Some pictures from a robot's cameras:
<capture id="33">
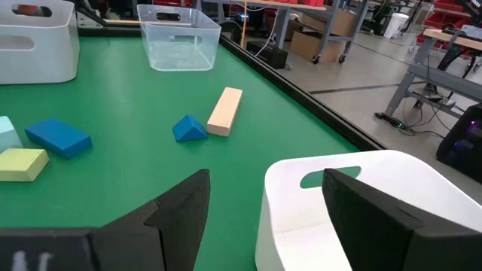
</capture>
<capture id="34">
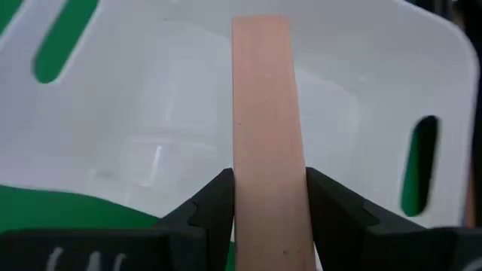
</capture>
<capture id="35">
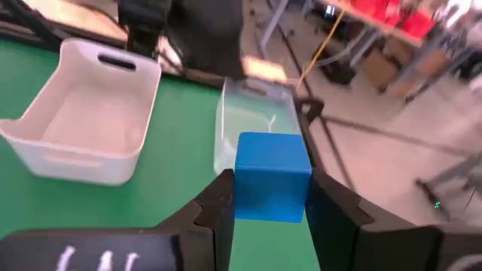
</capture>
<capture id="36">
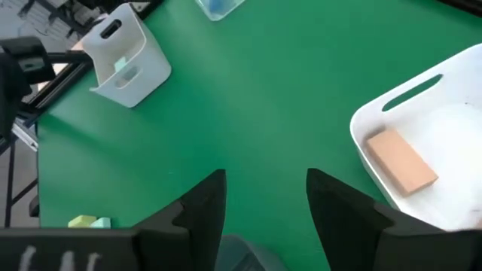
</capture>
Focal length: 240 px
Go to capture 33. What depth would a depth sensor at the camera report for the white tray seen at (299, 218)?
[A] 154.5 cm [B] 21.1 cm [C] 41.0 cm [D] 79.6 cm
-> B
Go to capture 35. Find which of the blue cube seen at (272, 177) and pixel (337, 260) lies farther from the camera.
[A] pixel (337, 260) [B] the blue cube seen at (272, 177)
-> B
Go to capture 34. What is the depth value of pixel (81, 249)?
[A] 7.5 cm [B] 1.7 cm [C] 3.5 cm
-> C
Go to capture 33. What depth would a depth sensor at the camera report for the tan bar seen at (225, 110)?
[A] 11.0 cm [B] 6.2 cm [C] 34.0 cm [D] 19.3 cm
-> C
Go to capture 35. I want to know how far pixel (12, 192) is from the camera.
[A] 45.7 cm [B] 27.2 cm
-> B
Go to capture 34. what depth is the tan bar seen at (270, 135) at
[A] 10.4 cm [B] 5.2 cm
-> A
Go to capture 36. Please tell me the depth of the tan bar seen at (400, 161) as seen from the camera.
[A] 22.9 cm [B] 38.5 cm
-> A
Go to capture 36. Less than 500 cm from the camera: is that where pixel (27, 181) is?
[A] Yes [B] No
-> A
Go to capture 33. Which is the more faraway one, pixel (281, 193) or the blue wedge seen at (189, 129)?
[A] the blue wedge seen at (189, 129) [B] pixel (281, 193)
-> A
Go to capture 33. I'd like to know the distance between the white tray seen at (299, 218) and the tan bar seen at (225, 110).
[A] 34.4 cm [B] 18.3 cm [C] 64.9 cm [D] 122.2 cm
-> B
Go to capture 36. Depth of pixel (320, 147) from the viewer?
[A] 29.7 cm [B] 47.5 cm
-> A
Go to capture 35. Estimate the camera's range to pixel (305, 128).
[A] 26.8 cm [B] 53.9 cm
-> B
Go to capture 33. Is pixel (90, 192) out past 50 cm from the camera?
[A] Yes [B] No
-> B
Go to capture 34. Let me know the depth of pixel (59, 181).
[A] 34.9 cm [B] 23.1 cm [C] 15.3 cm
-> C
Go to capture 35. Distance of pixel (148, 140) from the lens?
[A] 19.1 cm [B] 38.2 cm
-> B
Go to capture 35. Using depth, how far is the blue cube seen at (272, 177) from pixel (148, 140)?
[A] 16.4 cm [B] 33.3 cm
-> B
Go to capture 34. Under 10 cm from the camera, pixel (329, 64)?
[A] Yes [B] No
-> B
